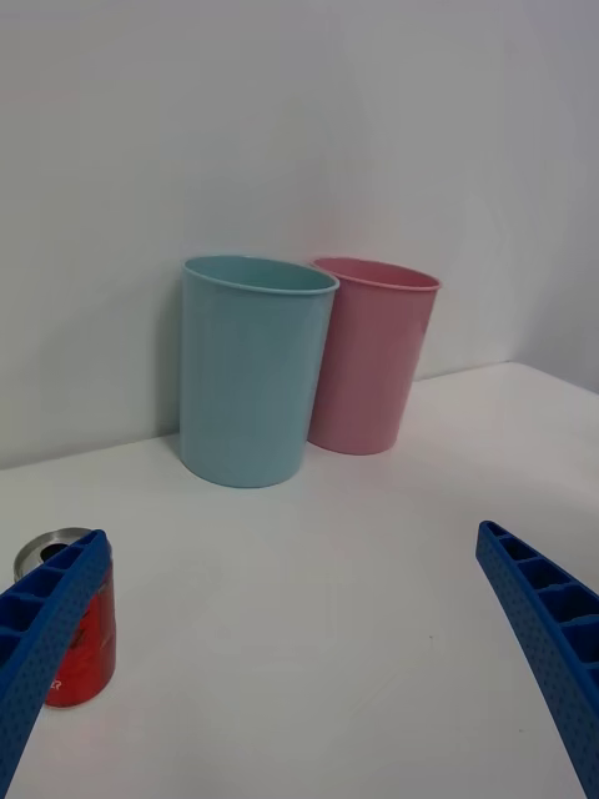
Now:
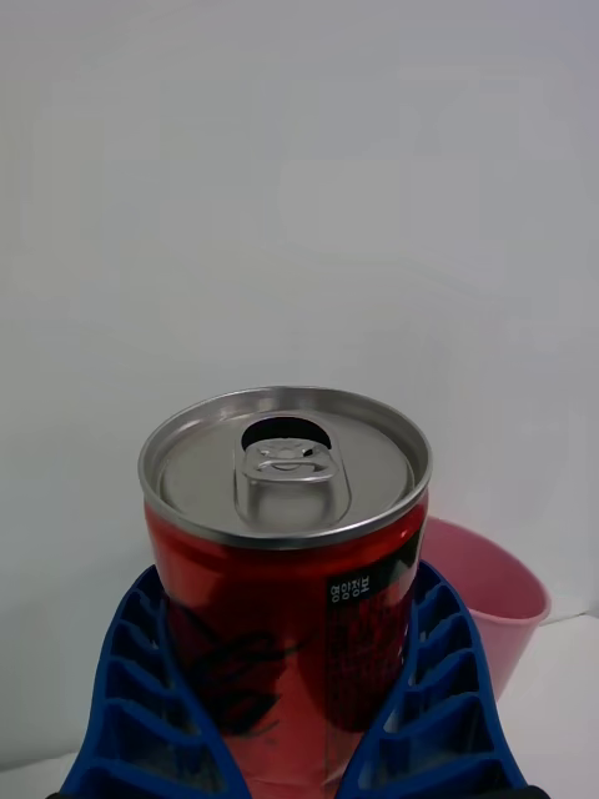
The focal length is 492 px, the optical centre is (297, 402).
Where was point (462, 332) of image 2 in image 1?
[357, 93]
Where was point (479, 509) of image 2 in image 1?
[399, 258]
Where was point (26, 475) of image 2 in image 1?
[48, 223]
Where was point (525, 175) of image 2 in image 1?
out of view
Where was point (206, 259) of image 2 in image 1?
[140, 32]
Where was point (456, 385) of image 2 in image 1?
[360, 142]
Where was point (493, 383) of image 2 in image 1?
[392, 141]
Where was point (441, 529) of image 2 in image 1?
[367, 268]
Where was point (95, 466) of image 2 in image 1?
[95, 216]
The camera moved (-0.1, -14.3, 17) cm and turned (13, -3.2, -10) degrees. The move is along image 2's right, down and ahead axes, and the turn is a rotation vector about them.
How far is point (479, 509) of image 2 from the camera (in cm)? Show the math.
Match in image 1: (399, 258)
Lens distortion: small
Corrected for the turn = (399, 258) rotated by (-13, 3.2, 10) degrees = (437, 393)
Parallax in y = 393 - 509 = -116 px
Pixels from centre = 393 - 402 = -9 px
Depth = (focal length * move down - pixels from centre * move ahead) / parallax = (492 * (-14.3) - (-9) * 17) / (-116) = (-7035.6 - (-153)) / (-116) = -6882.6 / (-116) = 59.3 cm
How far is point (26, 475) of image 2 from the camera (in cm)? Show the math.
Match in image 1: (48, 223)
Lens distortion: small
Corrected for the turn = (48, 223) rotated by (-13, 3.2, 10) degrees = (118, 310)
Parallax in y = 310 - 475 = -165 px
Pixels from centre = 310 - 402 = -92 px
Depth = (focal length * move down - pixels from centre * move ahead) / parallax = (492 * (-14.3) - (-92) * 17) / (-165) = (-7035.6 - (-1564)) / (-165) = -5471.6 / (-165) = 33.2 cm
